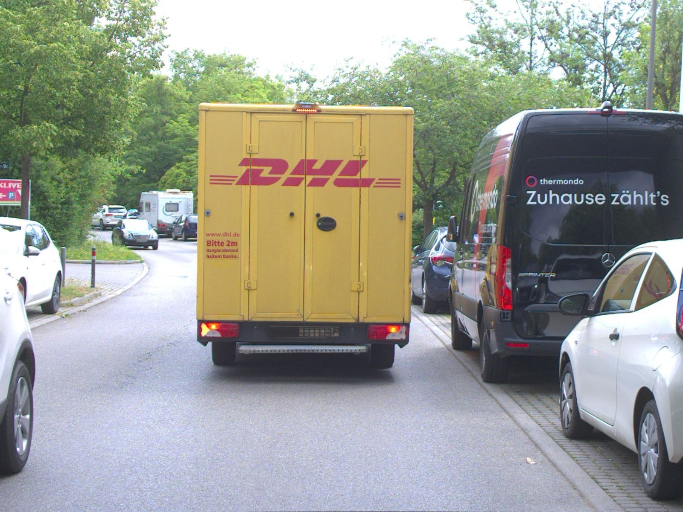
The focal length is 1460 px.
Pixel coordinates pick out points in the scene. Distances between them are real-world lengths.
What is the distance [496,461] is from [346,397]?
3.67m

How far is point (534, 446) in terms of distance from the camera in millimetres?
10524

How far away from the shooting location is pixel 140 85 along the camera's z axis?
26321mm

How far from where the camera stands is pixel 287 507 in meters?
8.12

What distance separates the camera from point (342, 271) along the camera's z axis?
13.9 m

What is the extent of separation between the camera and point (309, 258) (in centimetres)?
1379

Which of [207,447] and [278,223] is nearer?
[207,447]

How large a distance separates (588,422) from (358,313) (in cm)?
410

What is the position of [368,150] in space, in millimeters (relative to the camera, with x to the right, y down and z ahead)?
(255, -991, 13798)

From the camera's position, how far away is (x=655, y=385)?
8133 mm

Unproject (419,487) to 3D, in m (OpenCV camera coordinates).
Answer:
(0.46, 1.37, 8.70)

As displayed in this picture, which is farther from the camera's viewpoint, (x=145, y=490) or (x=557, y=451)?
(x=557, y=451)

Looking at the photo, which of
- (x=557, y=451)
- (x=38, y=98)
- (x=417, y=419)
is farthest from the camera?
(x=38, y=98)

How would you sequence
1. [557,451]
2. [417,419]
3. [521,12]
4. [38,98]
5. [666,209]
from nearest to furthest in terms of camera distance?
[557,451]
[417,419]
[666,209]
[38,98]
[521,12]

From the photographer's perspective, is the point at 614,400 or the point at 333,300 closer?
the point at 614,400

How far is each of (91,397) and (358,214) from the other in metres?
3.01

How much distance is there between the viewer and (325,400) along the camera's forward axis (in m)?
12.9

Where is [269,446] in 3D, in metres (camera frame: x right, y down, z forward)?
(-0.50, 1.32, 10.21)

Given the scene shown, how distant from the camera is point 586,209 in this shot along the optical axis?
12777mm

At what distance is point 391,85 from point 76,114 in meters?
13.3

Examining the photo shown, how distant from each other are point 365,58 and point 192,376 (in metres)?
24.3

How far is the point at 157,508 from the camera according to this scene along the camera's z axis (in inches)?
313

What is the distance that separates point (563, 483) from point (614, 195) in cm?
435
